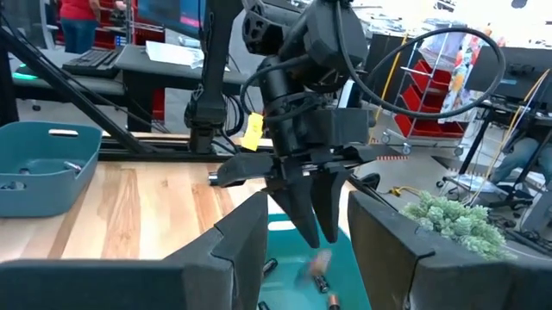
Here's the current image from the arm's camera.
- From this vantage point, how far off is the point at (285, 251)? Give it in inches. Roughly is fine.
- About 17 in.
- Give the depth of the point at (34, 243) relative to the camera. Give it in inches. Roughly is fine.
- About 14 in from the camera.
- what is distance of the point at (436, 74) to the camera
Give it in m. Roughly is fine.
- Its depth is about 3.54 m.
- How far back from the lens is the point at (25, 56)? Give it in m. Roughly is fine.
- Depth: 0.47 m.
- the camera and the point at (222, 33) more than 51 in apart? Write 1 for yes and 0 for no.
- 0
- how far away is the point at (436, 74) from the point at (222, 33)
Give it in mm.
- Approximately 3756 mm.
